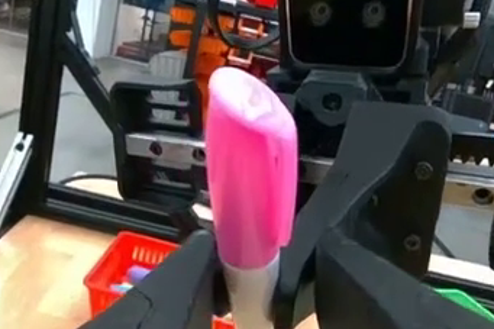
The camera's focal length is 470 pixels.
What 3D move, in the hand's own frame, puts the fingertips on the cap near [249, 178]? A rough figure will do.
left by 0 cm, then up by 3 cm, then back by 3 cm
